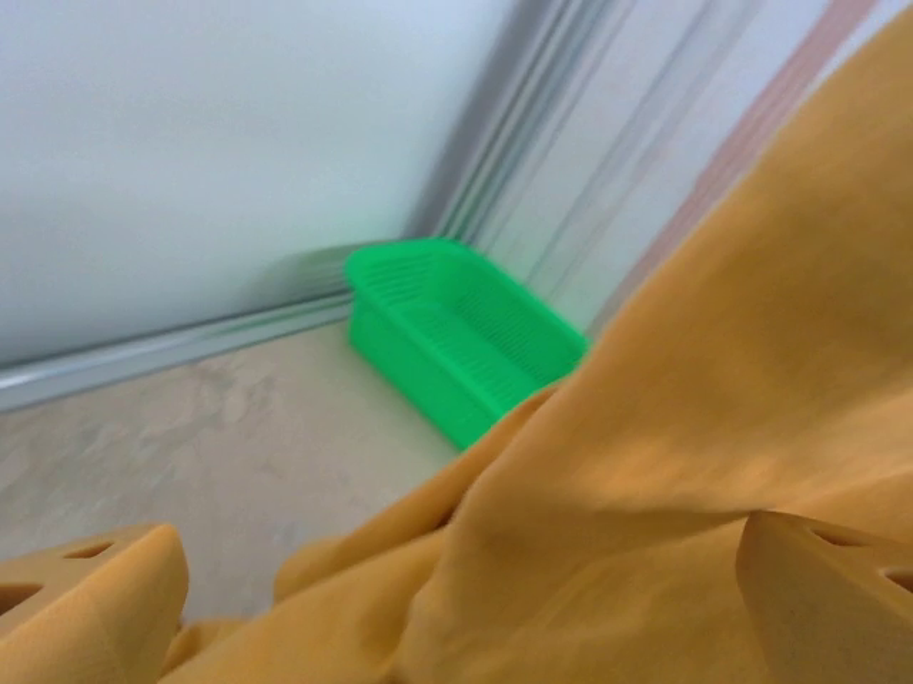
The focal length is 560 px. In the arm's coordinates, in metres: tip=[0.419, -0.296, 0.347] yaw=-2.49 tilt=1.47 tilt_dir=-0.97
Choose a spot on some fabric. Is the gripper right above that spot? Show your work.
Fabric: at (629, 456)
Spot straight below the gripper: below the image
Error right in the image: about 0.014 m
Error up in the image: about -0.001 m
Image right, in the arm's axes = (cos(yaw), sin(yaw)) = (cos(-2.49), sin(-2.49)) = (-0.795, -0.606)
Image up, in the arm's axes = (-sin(yaw), cos(yaw)) = (0.606, -0.795)
Move = error right * image right + error up * image up = 0.014 * (-0.795, -0.606) + (-0.001) * (0.606, -0.795) = (-0.012, -0.008) m
Goal = tip + move = (0.419, -0.296) + (-0.012, -0.008) = (0.407, -0.304) m
Distance to move = sqrt((-0.012)^2 + (-0.008)^2) = 0.014 m
Lined up (within 0.02 m)? 0.014 < 0.02, so yes
